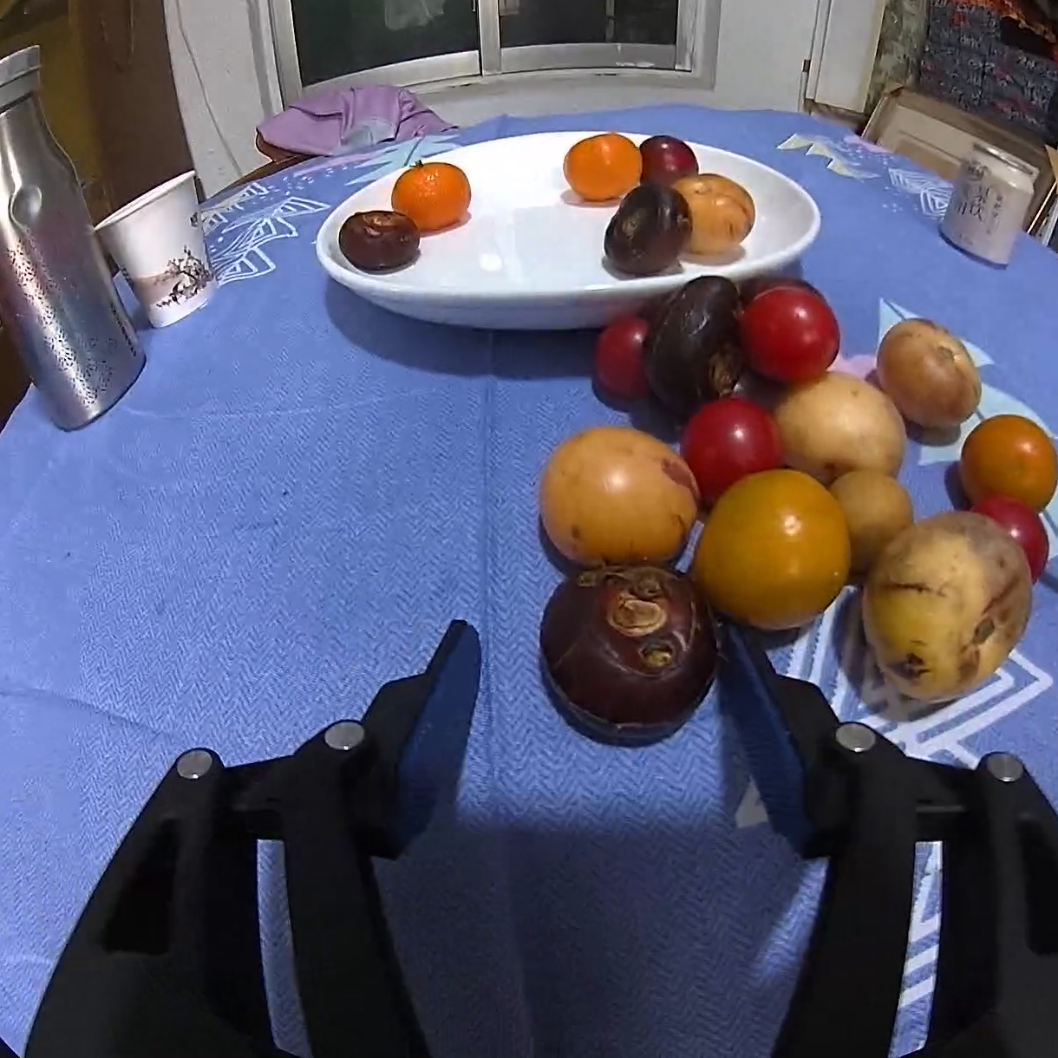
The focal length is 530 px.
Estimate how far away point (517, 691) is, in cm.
11.9
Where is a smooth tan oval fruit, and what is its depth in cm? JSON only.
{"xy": [618, 497], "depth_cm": 12.4}
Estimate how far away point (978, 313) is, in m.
0.248
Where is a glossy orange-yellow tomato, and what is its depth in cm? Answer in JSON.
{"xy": [773, 549], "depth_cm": 10.9}
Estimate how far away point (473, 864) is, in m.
0.092
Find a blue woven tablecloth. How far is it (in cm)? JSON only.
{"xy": [261, 538], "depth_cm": 14.4}
